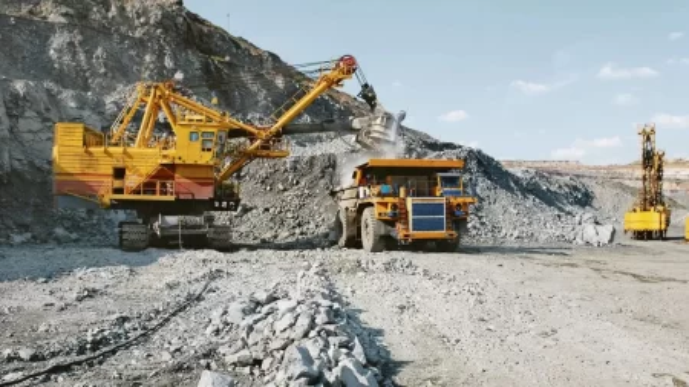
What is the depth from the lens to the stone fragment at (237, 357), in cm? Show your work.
Edges: (225, 362), (253, 355)
Real size across the line of sight ≈ 28.7 cm
Size in the image = √((253 − 225)² + (362 − 355)²) = 29 px
Focal length ≈ 640 px
Distance from the camera = focal length × real size / size in the image = 640 × 28.7 / 29 = 633.4 cm
